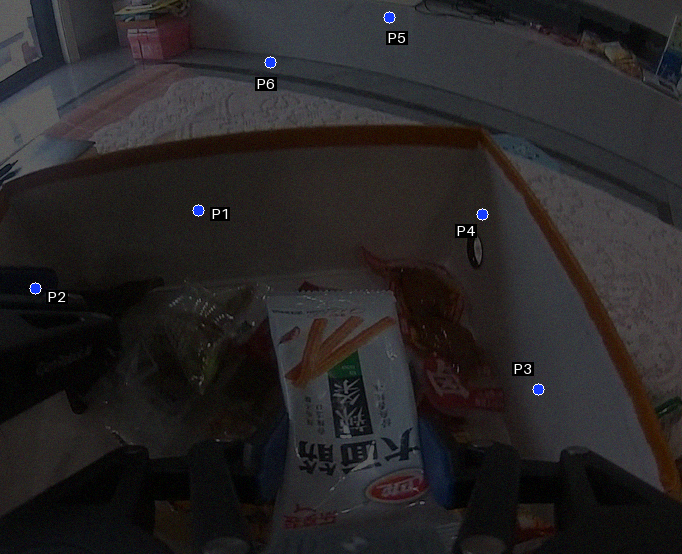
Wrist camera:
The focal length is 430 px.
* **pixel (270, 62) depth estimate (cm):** 165.9
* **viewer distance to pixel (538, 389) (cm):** 19.2
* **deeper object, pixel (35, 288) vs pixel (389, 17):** pixel (389, 17)
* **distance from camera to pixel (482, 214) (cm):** 24.1
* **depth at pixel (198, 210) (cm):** 24.5
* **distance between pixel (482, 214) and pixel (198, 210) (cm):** 16.3
